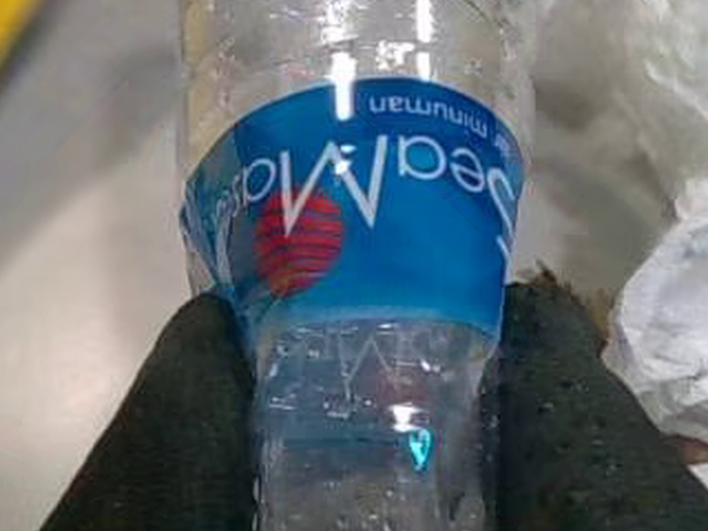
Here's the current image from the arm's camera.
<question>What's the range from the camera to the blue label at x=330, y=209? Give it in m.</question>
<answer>approximately 0.084 metres</answer>
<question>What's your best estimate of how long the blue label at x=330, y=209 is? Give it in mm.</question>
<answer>approximately 35 millimetres</answer>
